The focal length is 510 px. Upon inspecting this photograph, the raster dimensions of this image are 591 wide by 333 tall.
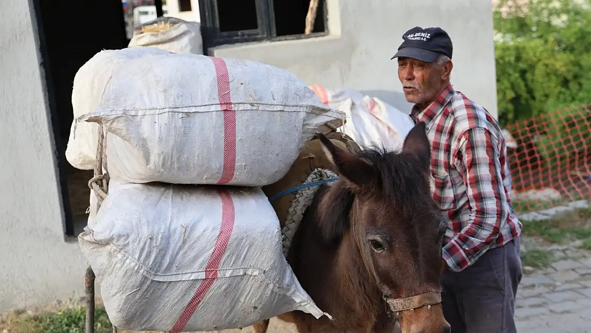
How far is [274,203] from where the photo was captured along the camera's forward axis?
2.59 m

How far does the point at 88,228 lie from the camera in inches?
71.8

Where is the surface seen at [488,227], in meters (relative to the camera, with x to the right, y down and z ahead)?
(0.82, 0.26, 2.18)

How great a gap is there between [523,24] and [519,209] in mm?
4444

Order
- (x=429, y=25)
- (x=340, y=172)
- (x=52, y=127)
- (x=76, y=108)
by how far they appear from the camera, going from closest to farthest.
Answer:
1. (x=340, y=172)
2. (x=76, y=108)
3. (x=52, y=127)
4. (x=429, y=25)

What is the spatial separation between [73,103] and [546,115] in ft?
24.1

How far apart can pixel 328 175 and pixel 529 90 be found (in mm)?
7066

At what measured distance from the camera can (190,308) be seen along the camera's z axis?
1.93m

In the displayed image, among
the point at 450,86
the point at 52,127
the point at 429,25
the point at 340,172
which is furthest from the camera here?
the point at 429,25

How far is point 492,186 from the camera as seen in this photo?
7.10 ft

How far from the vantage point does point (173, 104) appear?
6.35 feet

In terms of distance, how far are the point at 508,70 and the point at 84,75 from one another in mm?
7197

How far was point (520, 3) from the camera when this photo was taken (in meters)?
9.87

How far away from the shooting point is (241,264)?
192 centimetres

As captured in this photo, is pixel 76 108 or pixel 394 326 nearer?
pixel 394 326

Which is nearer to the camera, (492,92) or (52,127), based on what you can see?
(52,127)

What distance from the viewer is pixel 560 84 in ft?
27.6

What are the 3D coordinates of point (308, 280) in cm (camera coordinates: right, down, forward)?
(6, 54, 244)

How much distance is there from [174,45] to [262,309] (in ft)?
9.70

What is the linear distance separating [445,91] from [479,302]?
100 cm

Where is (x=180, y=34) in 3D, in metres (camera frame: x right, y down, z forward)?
(-0.98, -1.13, 4.37)

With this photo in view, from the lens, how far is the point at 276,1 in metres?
8.08
